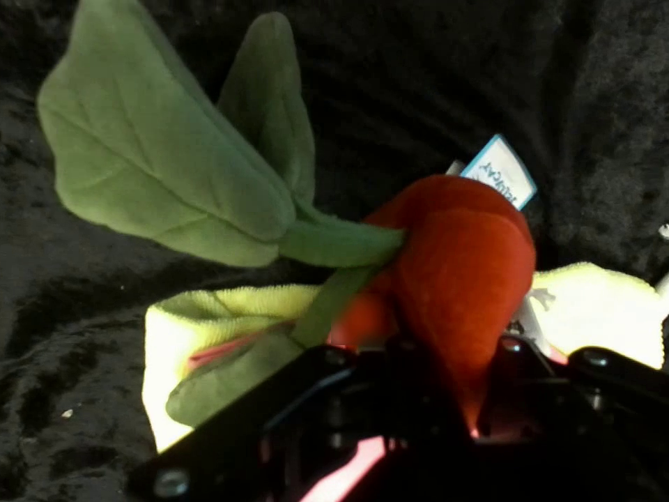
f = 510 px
### Say whether pixel <449, 277> is located less than 230 millimetres from the camera that shot this. Write 1 for yes and 0 for no.
1

### What's the camera's distance to the leafy red toy at <464, 258> (millimetres)? A rough figure will do. Write numbers in words.
one hundred thirty-nine millimetres

### what is distance of pixel <582, 88> to the camera
Report lengths in millimetres. A rough figure will do. Write numbers in words.
one hundred ninety-nine millimetres

### Depth-wise, how much farther is pixel <206, 47> than pixel <449, 233> (millimetres)? A rough figure will do. Write numbers in words.
forty-three millimetres

### Pixel <12, 106> is it farther from camera than pixel <221, 240>? Write 1 for yes and 0 for no.
1

